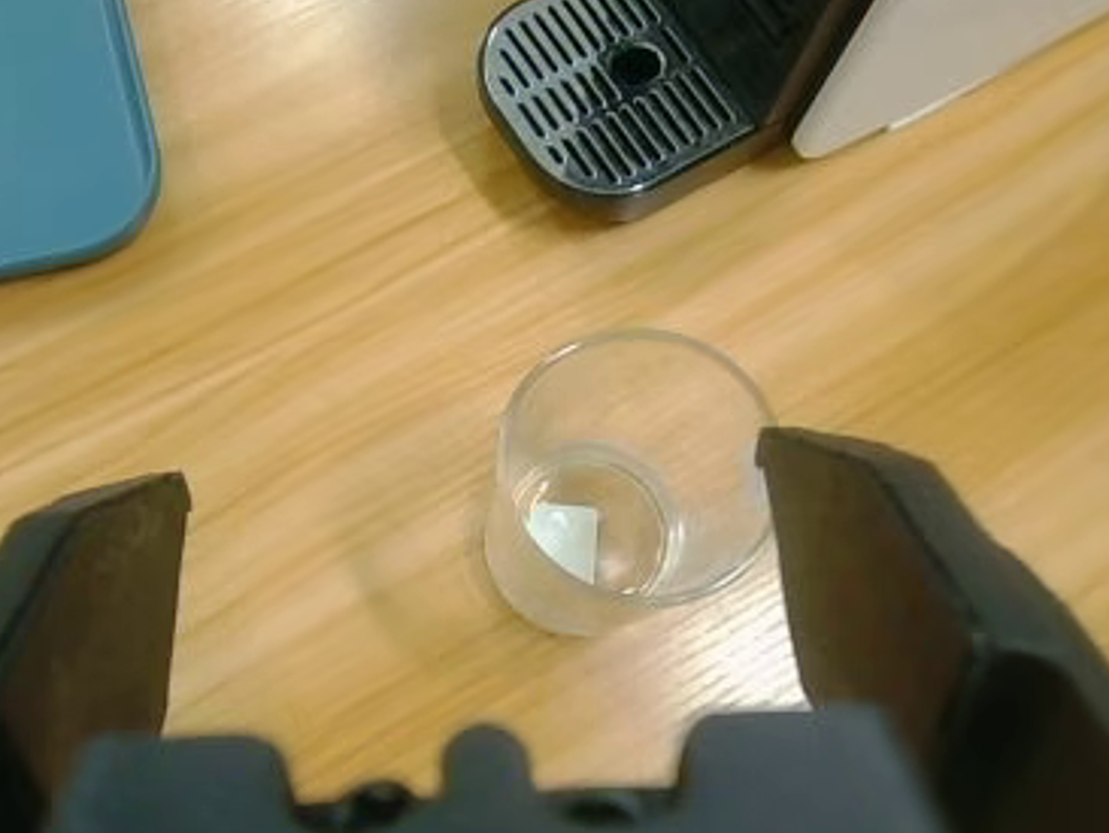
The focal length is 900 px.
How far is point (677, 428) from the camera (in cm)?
30.7
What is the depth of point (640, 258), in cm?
32.2
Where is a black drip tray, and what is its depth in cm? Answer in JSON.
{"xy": [598, 86], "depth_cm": 31.1}
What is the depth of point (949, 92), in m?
0.336
